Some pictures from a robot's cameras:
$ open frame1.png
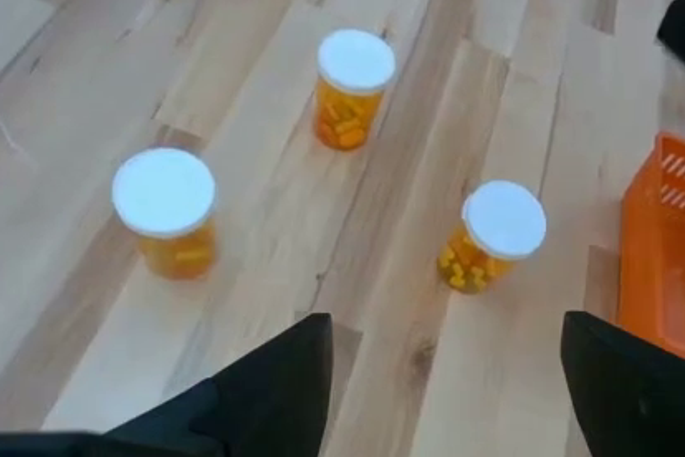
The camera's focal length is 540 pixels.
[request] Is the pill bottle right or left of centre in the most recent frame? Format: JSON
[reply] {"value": "right"}
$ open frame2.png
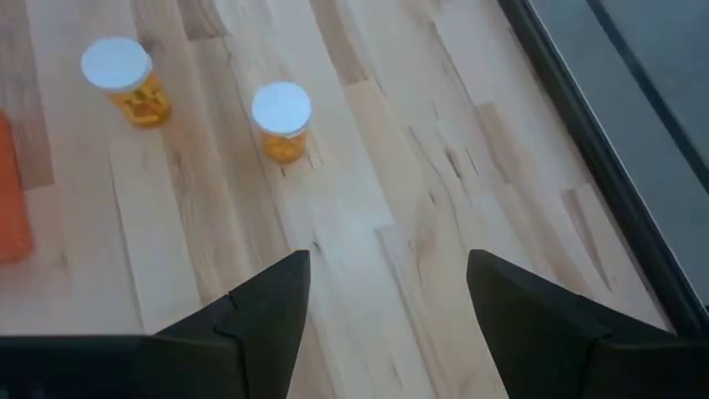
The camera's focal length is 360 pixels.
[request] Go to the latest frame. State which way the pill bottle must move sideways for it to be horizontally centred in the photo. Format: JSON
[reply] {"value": "right"}
